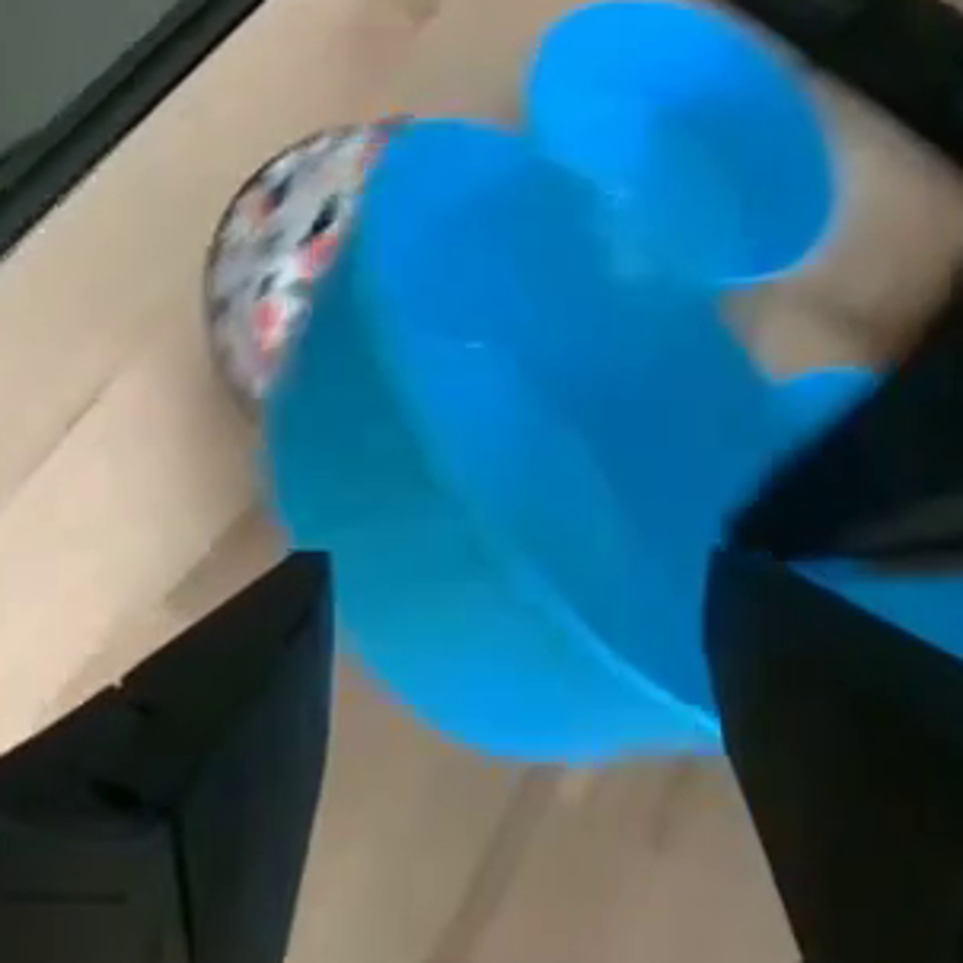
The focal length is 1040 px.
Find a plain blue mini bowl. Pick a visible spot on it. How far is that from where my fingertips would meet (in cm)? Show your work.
Where the fingertips would meet: at (531, 594), depth ≈ 10.9 cm
Plain blue mini bowl: at (674, 113), depth ≈ 41.6 cm
Forward = object depth - fingertip depth = 41.6 - 10.9 = 30.7 cm
Right of the fingertips ≈ 8.7 cm
Down from the fingertips ≈ -14.1 cm
Straight-line distance = sqrt(forward^2 + right^2 + down^2) = sqrt(30.7^2 + 8.7^2 + (-14.1)^2) = 34.9 cm
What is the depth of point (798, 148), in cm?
39.0
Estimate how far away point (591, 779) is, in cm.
30.9
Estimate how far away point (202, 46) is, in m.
0.382
